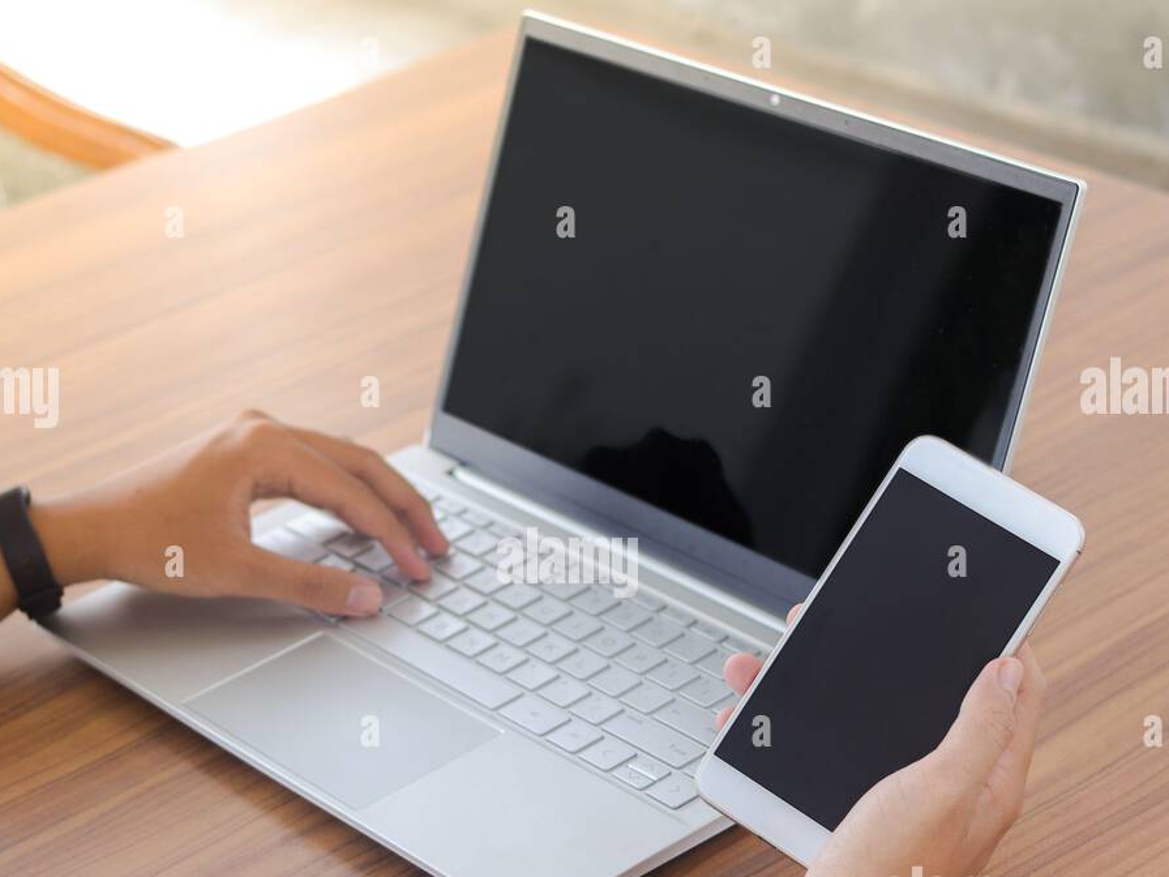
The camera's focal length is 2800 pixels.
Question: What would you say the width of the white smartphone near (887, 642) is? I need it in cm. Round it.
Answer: 7 cm

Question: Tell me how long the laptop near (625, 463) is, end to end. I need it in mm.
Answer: 370 mm

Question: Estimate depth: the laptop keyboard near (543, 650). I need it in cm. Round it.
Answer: 115 cm

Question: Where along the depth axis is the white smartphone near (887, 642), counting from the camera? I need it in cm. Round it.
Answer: 104 cm

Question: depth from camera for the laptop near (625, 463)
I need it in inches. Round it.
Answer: 48 in

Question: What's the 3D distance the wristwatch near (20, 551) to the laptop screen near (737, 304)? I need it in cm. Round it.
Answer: 32 cm

